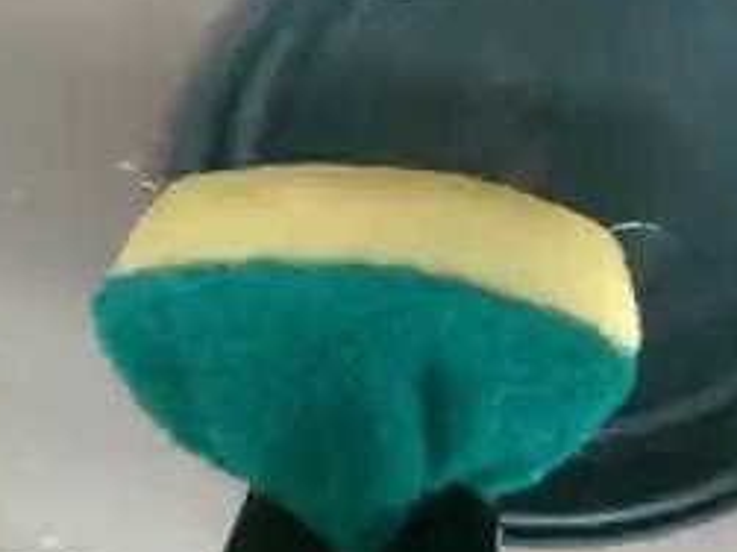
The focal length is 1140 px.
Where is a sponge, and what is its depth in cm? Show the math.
Pixel: (371, 339)
Opposite edges: (255, 487), (474, 181)
Size in the image = sqrt((474 - 255)^2 + (487 - 181)^2) = 376 px
True size: about 4.9 cm
Depth = focal length * true size / size in the image = 1140 * 4.9 / 376 = 14.9 cm
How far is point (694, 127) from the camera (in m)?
0.245
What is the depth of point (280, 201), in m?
0.146
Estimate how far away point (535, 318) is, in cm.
13.8
